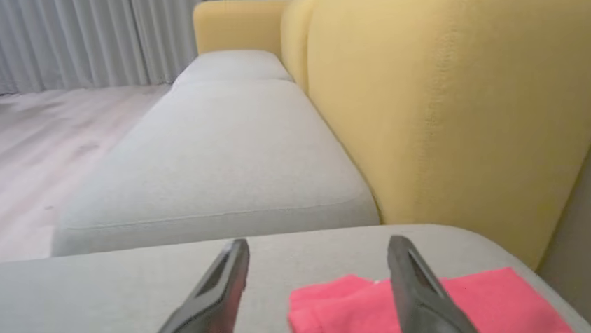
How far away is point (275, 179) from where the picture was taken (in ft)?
2.02

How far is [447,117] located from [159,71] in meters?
3.57

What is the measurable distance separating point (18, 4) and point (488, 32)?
408.2cm

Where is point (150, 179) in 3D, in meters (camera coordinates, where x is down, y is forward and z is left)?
(0.025, 0.621, 0.254)

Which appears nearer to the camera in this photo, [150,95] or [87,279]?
[87,279]

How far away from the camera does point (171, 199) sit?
1.884 ft

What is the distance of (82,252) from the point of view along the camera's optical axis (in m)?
0.53

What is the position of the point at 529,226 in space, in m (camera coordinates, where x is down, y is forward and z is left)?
(0.100, 0.560, -0.401)

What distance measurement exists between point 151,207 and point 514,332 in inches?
20.43

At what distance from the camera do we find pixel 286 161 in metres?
0.67

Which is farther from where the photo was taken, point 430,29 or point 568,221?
point 568,221

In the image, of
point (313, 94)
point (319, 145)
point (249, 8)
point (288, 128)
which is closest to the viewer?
point (319, 145)

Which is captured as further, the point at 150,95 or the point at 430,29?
the point at 150,95

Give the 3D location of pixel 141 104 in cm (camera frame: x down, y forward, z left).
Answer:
(-46.9, 280.9, 118.1)

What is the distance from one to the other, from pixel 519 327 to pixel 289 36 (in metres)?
1.99

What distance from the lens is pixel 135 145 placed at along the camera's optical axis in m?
0.78

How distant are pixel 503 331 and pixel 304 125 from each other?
0.74m

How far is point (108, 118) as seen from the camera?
247.5 centimetres

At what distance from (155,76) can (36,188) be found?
2359 millimetres

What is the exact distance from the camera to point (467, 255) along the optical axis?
391 mm

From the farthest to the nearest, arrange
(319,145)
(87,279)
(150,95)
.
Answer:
(150,95) > (319,145) > (87,279)

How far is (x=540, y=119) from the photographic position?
486 mm

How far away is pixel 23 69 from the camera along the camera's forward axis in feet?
11.35
